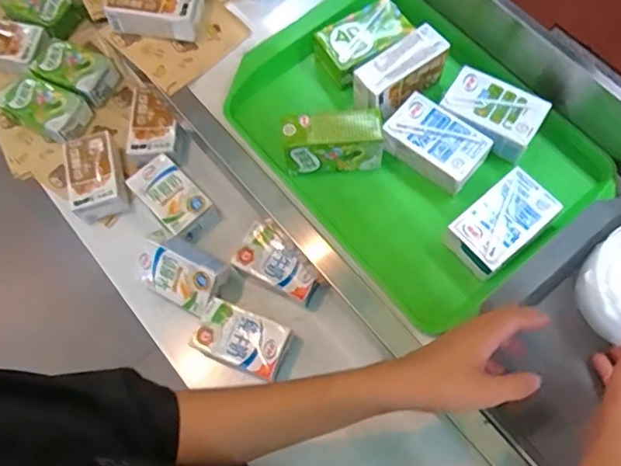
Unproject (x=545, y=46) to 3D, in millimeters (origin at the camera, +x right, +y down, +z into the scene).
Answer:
(289, -229, 682)

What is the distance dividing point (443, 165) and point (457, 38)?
22.2cm

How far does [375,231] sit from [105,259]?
1.137ft

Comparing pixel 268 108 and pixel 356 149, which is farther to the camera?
pixel 268 108

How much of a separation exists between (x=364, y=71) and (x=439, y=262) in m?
0.229

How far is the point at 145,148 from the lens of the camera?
0.761m

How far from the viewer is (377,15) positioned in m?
0.674

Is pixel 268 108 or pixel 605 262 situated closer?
pixel 605 262

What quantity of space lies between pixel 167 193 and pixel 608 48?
1.566 meters

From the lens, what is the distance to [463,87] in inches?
24.92

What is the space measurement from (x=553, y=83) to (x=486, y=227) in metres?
0.244

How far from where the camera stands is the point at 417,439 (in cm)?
62.1

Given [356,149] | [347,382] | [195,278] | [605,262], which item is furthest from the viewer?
[195,278]

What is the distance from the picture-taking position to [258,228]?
0.702 metres

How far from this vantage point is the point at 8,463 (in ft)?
0.831

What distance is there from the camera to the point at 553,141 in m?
0.632

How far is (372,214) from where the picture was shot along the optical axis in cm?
64.3

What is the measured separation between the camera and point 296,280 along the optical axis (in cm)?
67.8

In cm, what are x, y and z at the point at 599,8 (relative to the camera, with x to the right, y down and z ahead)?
(89.1, -69.3, 170.6)

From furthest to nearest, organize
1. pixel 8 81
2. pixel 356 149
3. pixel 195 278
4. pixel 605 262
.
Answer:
pixel 8 81
pixel 195 278
pixel 356 149
pixel 605 262

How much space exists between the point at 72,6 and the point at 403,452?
0.788m

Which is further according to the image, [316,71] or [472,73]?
[316,71]

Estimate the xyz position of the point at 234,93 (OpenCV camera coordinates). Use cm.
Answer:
(-9.1, -16.8, 67.5)
